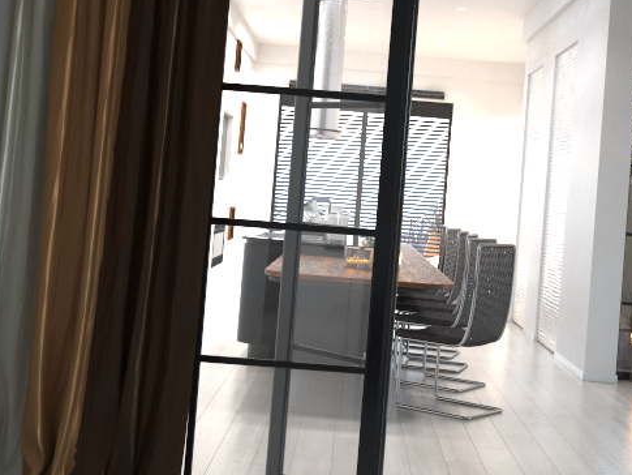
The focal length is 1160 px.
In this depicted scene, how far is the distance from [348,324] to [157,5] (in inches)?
54.4

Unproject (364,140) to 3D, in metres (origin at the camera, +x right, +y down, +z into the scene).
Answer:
(0.18, -0.37, 4.40)

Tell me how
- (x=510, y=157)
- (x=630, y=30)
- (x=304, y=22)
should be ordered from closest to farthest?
(x=304, y=22) < (x=630, y=30) < (x=510, y=157)

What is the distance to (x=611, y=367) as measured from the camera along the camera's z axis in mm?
8562

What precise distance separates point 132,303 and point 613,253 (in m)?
5.24

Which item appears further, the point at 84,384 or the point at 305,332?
the point at 305,332

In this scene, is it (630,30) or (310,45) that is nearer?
(310,45)

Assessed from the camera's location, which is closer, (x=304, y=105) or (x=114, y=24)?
(x=114, y=24)

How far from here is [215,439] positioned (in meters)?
4.46

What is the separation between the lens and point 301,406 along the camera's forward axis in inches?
175

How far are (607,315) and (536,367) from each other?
2.71ft

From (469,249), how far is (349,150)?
332cm

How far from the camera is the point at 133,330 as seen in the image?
4.06m

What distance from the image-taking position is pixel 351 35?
14.4ft

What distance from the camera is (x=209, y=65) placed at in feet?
13.2

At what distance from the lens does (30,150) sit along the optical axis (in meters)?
4.14

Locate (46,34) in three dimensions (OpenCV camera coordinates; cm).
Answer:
(-96, -73, 414)

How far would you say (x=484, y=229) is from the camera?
16.9 m

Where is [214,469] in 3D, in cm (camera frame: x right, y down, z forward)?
(-38, 87, 446)

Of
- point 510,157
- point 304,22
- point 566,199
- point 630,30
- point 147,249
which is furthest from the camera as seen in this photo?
point 510,157

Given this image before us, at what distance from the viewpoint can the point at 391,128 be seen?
4.38 meters

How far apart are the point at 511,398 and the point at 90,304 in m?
4.06

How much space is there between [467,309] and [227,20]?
3.80 metres
